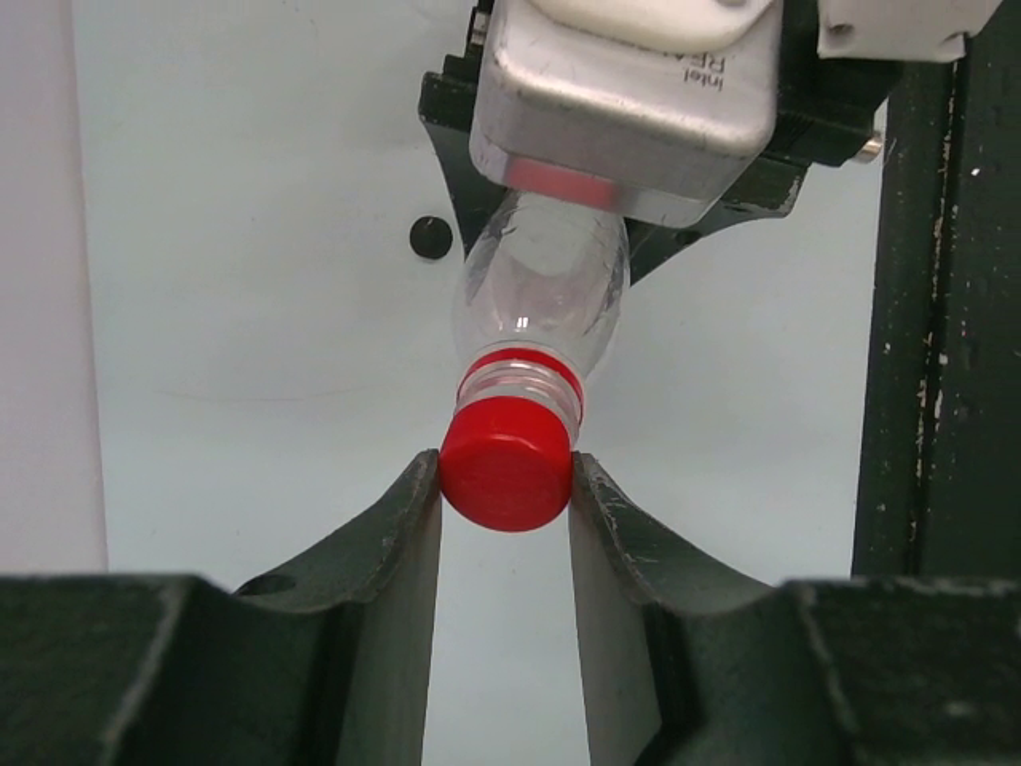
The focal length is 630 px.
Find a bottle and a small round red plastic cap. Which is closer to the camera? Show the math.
Bottle: pixel (544, 278), depth ≈ 17.1 cm
Small round red plastic cap: pixel (504, 454), depth ≈ 13.4 cm
Depths: 13.4 < 17.1
Closer: small round red plastic cap
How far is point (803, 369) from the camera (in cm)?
36.0
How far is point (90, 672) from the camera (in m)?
0.03
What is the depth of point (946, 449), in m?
0.33
